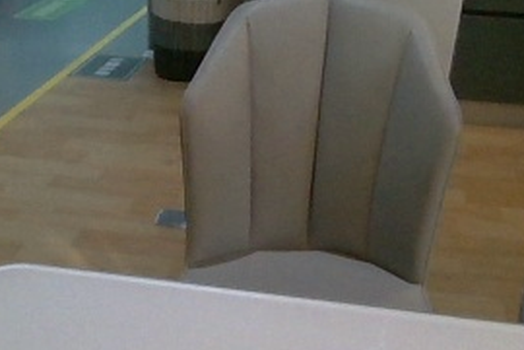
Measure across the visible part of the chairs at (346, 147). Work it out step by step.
True size ~ 46.2 cm
Opposite edges: (180, 127), (452, 160)
Size in the image = sqrt((452 - 180)**2 + (160 - 127)**2) = 274 px
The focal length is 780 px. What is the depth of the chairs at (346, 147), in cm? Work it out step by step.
Depth = focal length * true size / size in the image = 780 * 46.2 / 274 = 131.5 cm
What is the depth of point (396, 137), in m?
1.345
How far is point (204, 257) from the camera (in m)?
1.469
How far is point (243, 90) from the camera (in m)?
1.380
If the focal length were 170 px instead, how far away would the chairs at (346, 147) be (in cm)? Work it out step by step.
Depth = focal length * true size / size in the image = 170 * 46.2 / 274 = 28.7 cm
